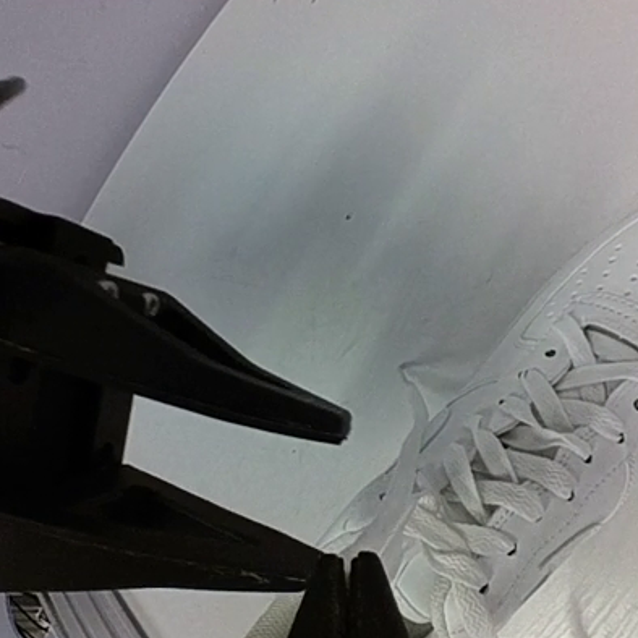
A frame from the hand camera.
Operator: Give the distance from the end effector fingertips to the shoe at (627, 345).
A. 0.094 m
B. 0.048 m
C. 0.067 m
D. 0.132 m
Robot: D
